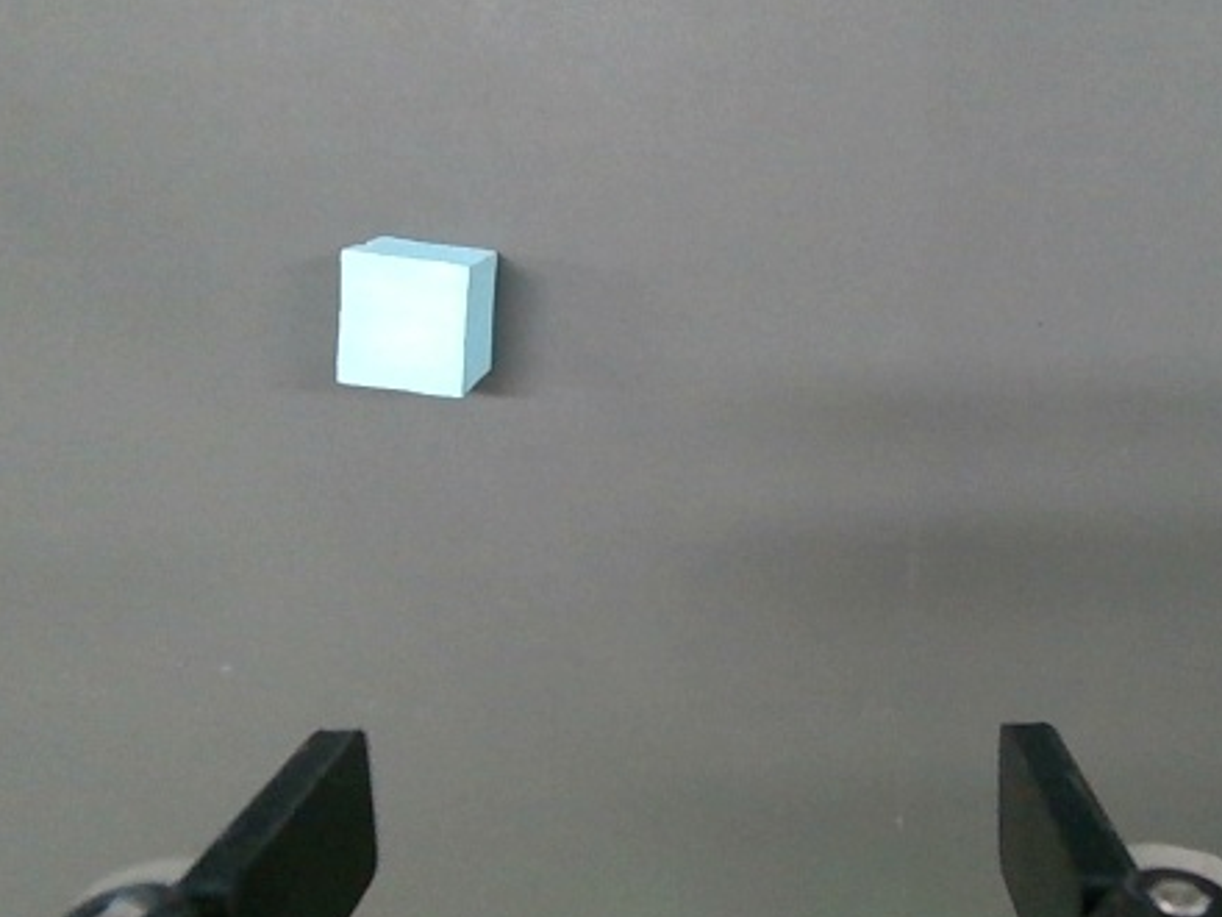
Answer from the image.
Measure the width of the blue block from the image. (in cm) approx. 6.8 cm
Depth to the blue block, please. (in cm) approx. 48.7 cm
